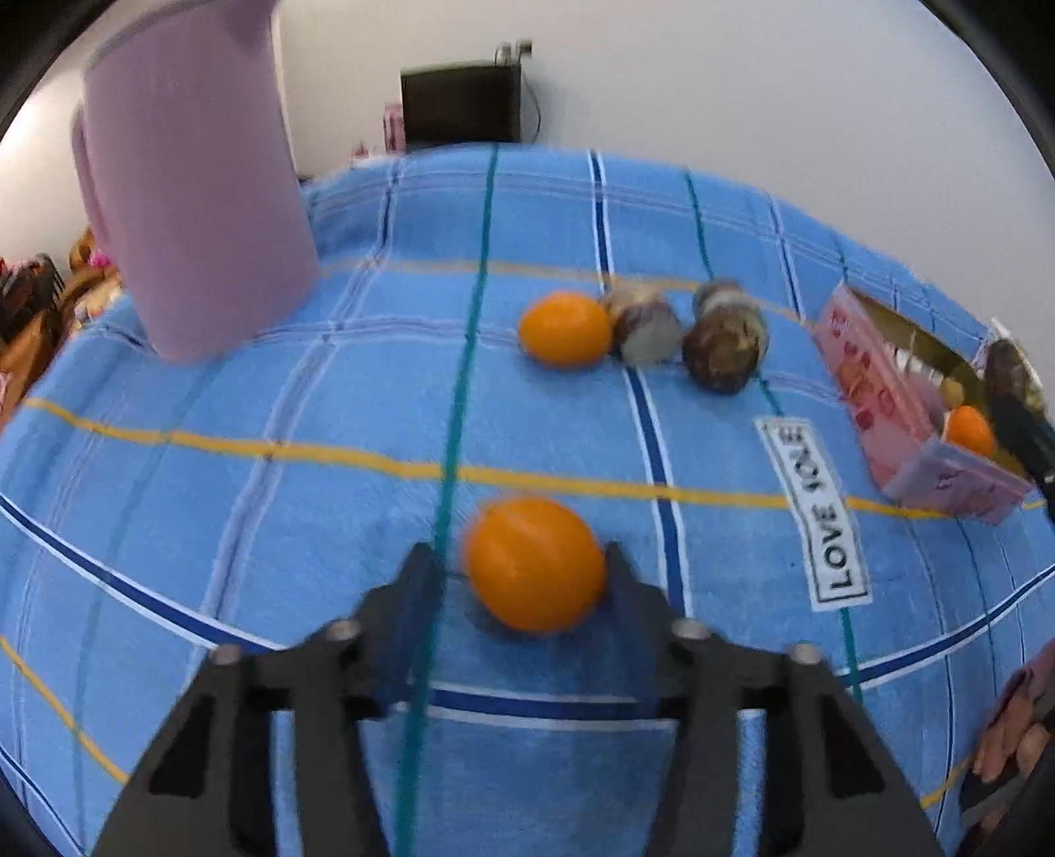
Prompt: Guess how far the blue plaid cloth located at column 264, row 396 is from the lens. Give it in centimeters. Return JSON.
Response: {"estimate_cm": 16.5}

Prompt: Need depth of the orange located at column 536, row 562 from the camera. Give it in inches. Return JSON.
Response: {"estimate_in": 3.8}

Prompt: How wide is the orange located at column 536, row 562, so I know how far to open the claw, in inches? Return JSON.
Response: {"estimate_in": 1.4}

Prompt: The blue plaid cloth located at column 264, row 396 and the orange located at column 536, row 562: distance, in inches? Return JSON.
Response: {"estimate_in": 6.0}

